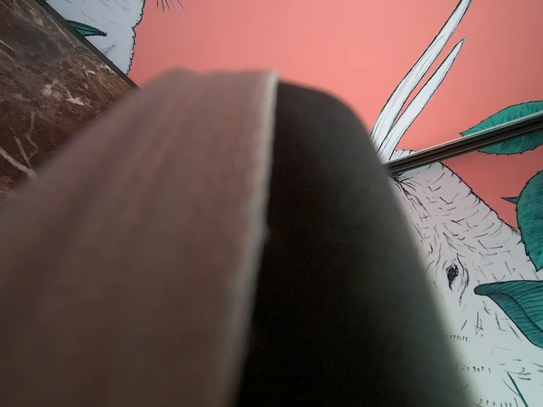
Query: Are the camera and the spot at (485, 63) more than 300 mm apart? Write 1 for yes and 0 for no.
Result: 1
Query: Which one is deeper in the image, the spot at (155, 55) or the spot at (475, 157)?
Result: The spot at (475, 157).
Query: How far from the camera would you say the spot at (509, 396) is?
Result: 519 mm.
